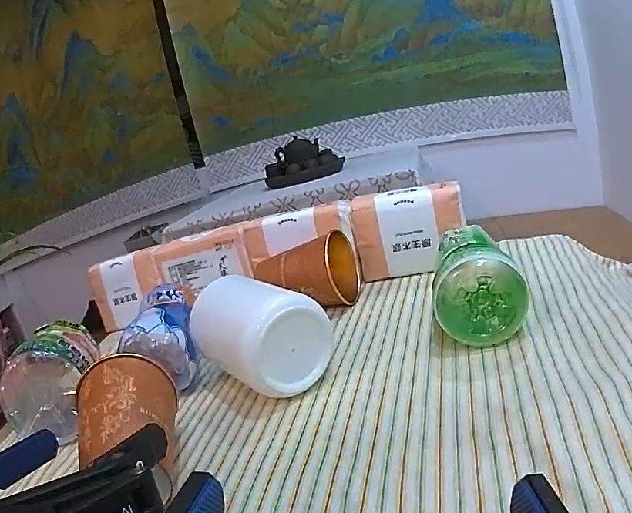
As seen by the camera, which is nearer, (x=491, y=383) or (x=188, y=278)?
(x=491, y=383)

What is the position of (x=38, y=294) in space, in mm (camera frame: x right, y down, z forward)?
(-1554, 136, 2332)

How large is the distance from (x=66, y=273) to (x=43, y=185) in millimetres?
473

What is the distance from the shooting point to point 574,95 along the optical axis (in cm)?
155.3

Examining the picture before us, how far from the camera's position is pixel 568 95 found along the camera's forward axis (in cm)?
156.0

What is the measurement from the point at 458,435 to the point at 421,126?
1.641 metres

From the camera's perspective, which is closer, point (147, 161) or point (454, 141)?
point (454, 141)

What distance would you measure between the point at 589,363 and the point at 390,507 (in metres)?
0.158

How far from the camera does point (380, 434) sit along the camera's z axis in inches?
9.95

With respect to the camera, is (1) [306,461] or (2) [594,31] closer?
(1) [306,461]

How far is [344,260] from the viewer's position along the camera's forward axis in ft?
1.508

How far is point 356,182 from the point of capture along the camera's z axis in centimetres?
115.3

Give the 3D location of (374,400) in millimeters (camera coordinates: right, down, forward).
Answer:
(37, 90, 287)

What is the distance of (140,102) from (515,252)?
184.8 centimetres

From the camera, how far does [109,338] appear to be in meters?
0.544

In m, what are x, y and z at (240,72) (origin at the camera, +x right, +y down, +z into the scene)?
(-0.312, -0.749, 1.799)

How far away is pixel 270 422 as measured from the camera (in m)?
0.291

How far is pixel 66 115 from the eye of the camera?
197.0cm

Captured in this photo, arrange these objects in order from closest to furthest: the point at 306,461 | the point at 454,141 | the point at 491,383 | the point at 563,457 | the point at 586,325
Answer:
the point at 563,457
the point at 306,461
the point at 491,383
the point at 586,325
the point at 454,141

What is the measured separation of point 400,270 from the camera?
476mm

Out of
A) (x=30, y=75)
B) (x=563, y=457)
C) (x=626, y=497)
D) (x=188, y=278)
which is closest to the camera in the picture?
(x=626, y=497)

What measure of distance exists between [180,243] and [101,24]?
1849mm

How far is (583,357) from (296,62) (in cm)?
171.3
